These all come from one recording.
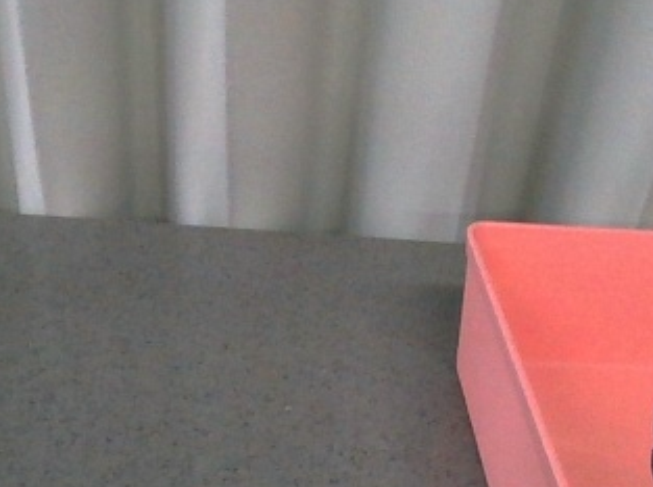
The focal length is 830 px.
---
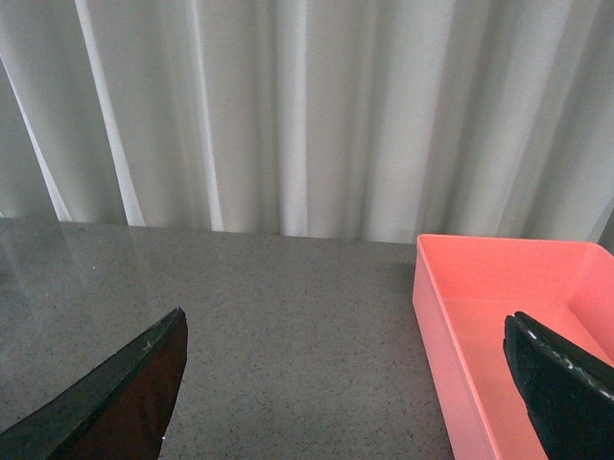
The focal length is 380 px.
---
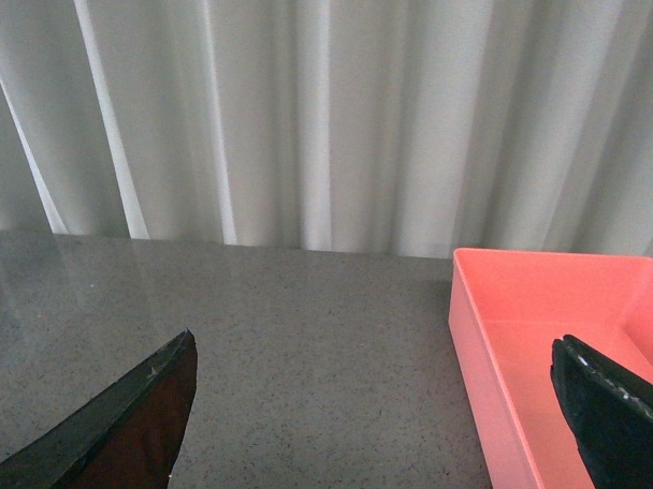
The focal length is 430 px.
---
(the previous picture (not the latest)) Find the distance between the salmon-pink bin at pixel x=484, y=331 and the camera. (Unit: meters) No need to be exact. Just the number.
0.51
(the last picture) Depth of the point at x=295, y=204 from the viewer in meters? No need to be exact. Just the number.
0.72
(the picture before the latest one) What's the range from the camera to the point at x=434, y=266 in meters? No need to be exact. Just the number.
0.54
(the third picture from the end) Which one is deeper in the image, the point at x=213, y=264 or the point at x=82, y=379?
point at x=213, y=264
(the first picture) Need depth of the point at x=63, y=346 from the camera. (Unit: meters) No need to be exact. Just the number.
0.56
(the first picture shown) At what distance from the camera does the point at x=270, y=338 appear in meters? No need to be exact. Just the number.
0.58
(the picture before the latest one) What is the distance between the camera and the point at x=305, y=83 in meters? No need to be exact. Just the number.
0.56
